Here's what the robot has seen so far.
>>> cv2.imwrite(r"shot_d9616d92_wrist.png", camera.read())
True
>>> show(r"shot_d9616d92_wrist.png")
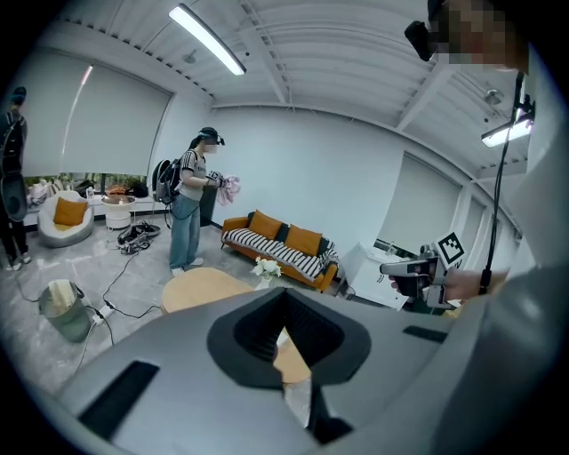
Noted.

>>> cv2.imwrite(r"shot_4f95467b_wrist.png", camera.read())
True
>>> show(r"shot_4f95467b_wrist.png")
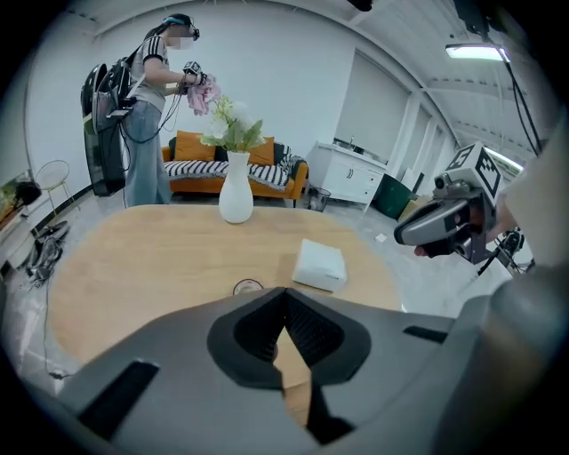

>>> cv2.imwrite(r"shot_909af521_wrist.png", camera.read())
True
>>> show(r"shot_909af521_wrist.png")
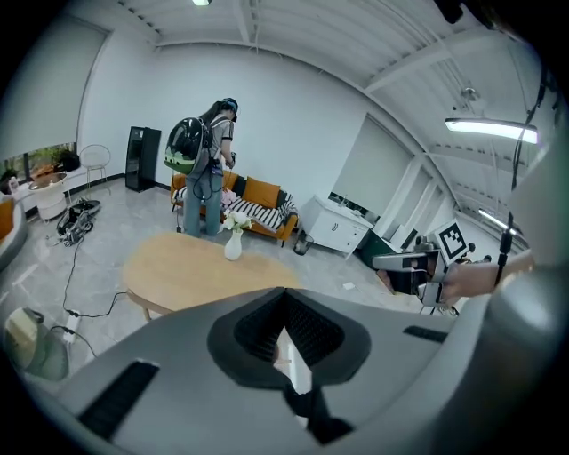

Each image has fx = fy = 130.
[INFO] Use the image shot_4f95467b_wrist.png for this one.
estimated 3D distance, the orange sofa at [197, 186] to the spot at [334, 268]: 1.32 m.
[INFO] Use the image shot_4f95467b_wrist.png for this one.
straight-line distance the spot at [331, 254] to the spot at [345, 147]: 2.34 m.
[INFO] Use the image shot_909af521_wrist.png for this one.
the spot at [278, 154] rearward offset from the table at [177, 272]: 1.36 m.
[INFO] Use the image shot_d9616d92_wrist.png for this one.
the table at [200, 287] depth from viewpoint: 0.73 m.
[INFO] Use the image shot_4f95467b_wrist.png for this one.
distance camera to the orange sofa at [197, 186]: 1.10 m.
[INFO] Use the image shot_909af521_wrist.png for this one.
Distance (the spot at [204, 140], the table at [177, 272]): 0.94 m.
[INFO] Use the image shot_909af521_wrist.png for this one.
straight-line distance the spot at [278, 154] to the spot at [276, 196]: 0.66 m.
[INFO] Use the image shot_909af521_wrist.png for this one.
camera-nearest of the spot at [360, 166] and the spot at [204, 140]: The spot at [204, 140].
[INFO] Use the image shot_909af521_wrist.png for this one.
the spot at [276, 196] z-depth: 2.04 m.
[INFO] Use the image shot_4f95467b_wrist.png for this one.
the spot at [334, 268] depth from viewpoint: 0.25 m.
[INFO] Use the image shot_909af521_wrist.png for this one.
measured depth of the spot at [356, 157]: 2.12 m.
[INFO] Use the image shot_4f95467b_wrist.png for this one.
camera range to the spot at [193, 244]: 0.29 m.
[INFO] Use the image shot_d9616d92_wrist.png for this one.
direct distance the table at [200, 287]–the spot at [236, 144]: 2.60 m.
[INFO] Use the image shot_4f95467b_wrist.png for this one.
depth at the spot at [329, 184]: 1.60 m.
